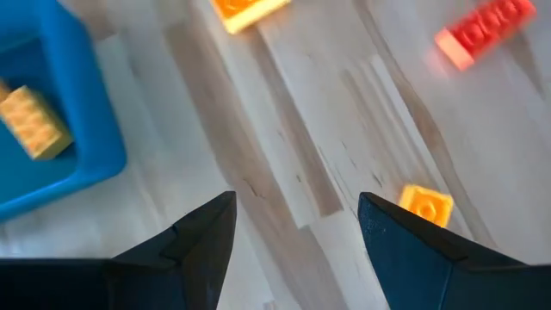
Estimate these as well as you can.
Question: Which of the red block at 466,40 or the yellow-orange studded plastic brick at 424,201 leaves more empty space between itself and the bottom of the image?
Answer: the red block

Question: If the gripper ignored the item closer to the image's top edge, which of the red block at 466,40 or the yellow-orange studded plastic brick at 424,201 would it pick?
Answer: the yellow-orange studded plastic brick

